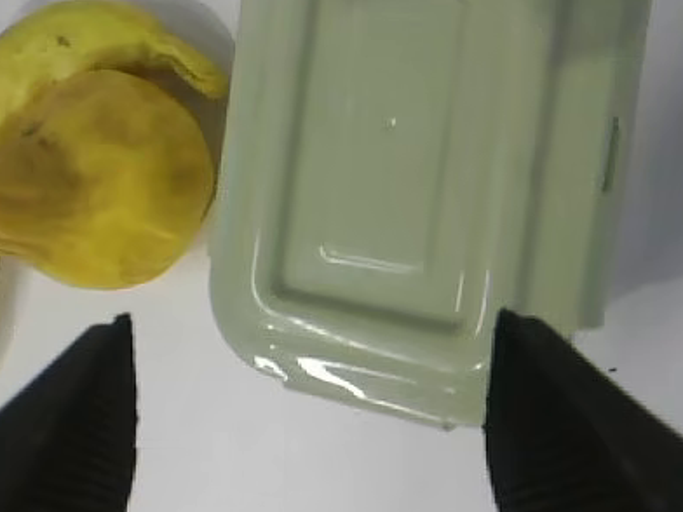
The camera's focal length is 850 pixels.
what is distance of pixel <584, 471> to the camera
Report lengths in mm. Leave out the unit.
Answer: 88
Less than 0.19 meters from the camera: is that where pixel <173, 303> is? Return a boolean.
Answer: False
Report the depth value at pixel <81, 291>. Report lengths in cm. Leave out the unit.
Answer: 33.3
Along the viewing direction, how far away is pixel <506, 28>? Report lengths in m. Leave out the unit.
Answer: 0.203
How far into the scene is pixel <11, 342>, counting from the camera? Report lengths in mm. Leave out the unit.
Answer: 348
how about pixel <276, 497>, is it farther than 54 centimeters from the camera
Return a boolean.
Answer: False
